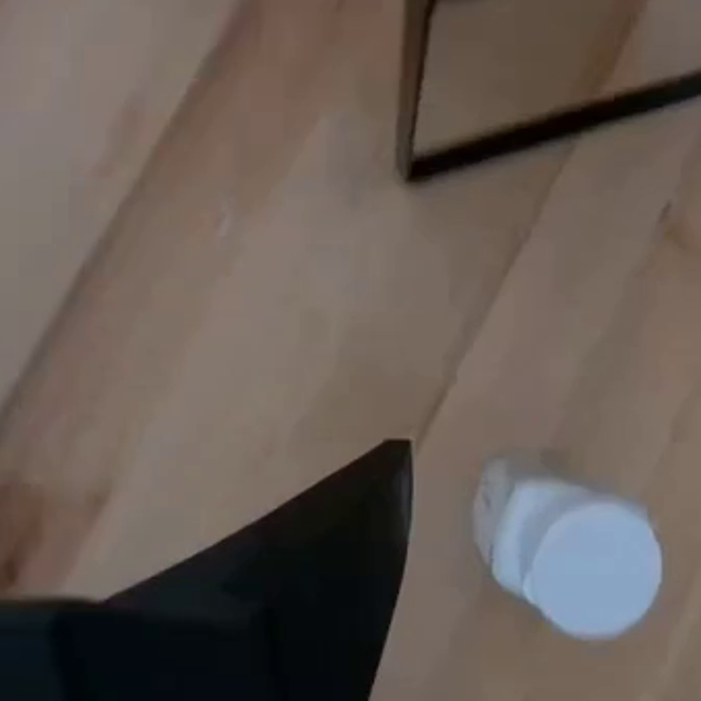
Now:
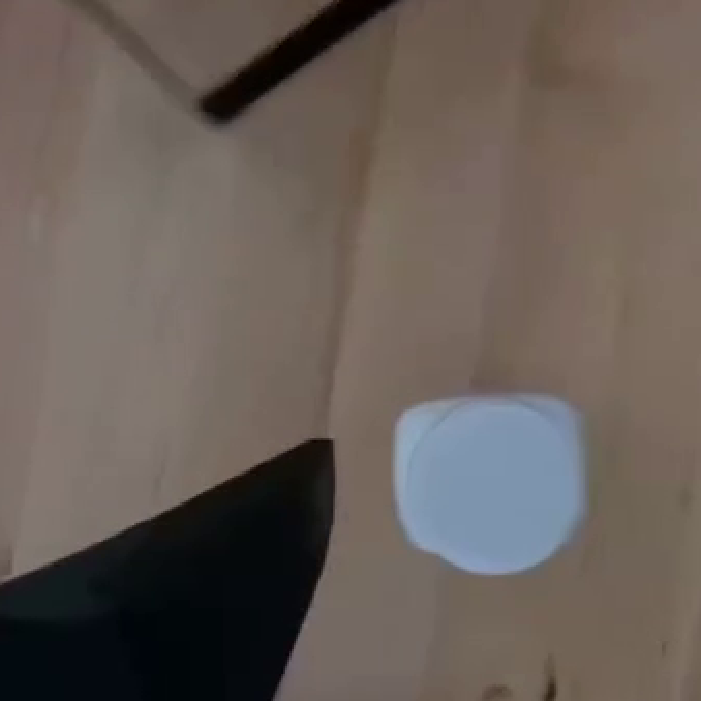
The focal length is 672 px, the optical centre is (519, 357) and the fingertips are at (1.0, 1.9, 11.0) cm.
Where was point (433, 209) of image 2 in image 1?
[553, 309]
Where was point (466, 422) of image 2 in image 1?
[598, 522]
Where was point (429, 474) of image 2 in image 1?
[560, 553]
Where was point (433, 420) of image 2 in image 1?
[556, 502]
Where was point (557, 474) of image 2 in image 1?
[645, 572]
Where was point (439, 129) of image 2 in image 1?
[578, 248]
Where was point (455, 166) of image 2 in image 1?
[581, 281]
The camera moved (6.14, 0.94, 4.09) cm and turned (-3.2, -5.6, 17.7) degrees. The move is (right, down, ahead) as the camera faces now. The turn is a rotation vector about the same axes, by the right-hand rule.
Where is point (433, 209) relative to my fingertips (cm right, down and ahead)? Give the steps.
Match in image 1: (553, 309)
Lens distortion: small
Corrected for the turn = (553, 309) rotated by (3.2, 5.6, -17.7) degrees = (596, 253)
Parallax in x = 596 − 433 = 163 px
Pixels from centre = 596 − 519 = 77 px
Depth = (focal length × move right − pixels from centre × move ahead) / parallax = (672 × 6.14 − 77 × 4.09) / 163 = (4126.08 − 314.93) / 163 = 3811.15 / 163 = 23.4 cm
Right of the camera = (x − centre x) × depth / focal length = (433 − 519) × 23.4 / 672 = -3.0 cm
Down from the camera = (y − centre y) × depth / focal length = (209 − 357) × 23.4 / 672 = -5.2 cm
Offset = (right, down, depth) − fingertips = (-3.0, -5.2, 23.4) − (1.0, 1.9, 11.0) = (-4.0, -7.1, 12.4) cm
Between the fingers? no
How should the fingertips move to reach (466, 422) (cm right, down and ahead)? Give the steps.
Match in image 1: (598, 522)
Lens distortion: small
Corrected for the turn = (598, 522) rotated by (3.2, 5.6, -17.7) degrees = (705, 444)
Parallax in x = 705 − 466 = 239 px
Pixels from centre = 705 − 519 = 186 px
Depth = (focal length × move right − pixels from centre × move ahead) / parallax = (672 × 6.14 − 186 × 4.09) / 239 = (4126.08 − 760.74) / 239 = 3365.34 / 239 = 14.1 cm
Right of the camera = (x − centre x) × depth / focal length = (466 − 519) × 14.1 / 672 = -1.1 cm
Down from the camera = (y − centre y) × depth / focal length = (422 − 357) × 14.1 / 672 = 1.4 cm
Offset = (right, down, depth) − fingertips = (-1.1, 1.4, 14.1) − (1.0, 1.9, 11.0) = (-2.1, -0.5, 3.1) cm
Between the fingers? no
